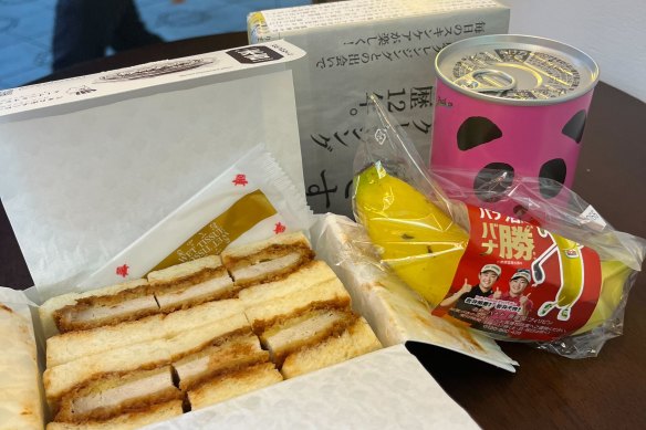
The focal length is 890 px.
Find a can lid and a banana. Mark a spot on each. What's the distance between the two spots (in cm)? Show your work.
Can lid: at (517, 70), depth ≈ 45.4 cm
Banana: at (447, 244), depth ≈ 41.5 cm
Gap in the image plane ≈ 9.7 cm
Depth gap = 45.4 − 41.5 = 3.9 cm
Total distance = √(gap in the image plane² + depth gap²) = √(9.7² + 3.9²) = 10.5 cm
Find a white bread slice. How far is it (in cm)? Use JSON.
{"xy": [134, 356], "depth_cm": 42.3}
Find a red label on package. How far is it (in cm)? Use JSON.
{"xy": [521, 280], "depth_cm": 40.1}
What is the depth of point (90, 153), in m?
0.435
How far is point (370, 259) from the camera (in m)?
0.452
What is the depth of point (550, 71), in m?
0.448
